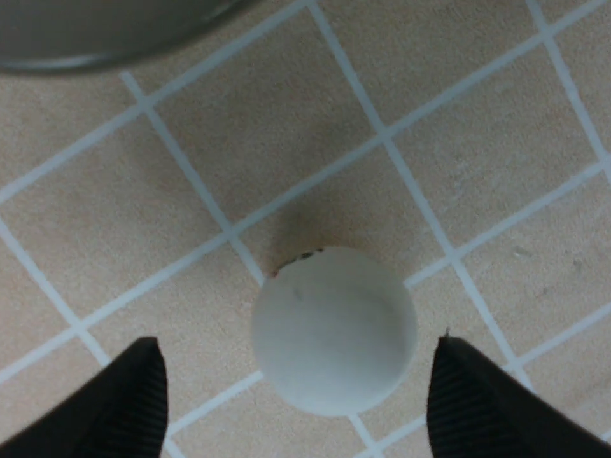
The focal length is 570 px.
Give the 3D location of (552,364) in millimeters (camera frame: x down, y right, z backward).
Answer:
(39, 71, -168)

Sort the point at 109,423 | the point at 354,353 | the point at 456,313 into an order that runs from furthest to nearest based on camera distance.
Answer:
the point at 456,313
the point at 354,353
the point at 109,423

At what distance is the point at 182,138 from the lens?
143mm

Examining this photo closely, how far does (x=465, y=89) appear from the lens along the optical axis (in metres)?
0.149

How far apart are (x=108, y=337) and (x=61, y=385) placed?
1.8cm

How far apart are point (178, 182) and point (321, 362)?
0.059m

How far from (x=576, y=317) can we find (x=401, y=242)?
56 millimetres

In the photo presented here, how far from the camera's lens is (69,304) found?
0.485ft

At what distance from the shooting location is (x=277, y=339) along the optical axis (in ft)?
0.407

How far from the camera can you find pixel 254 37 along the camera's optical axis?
141mm

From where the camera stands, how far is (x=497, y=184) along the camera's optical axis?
0.155 metres

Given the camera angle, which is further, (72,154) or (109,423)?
(72,154)

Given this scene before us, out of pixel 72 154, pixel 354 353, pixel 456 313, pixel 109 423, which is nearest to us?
pixel 109 423

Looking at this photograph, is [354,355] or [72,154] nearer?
[354,355]

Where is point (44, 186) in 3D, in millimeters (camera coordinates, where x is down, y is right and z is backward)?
(-11, -65, -142)

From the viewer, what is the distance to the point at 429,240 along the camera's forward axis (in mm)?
156

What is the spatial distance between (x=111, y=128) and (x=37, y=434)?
8.3 centimetres

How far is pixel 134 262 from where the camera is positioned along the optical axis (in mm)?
148

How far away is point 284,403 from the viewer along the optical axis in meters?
0.161

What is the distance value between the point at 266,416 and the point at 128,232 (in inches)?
2.52

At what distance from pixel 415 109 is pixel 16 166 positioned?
0.330ft

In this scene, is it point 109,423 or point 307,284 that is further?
point 307,284

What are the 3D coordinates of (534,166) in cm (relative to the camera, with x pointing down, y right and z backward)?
(-1.6, 6.1, -15.5)
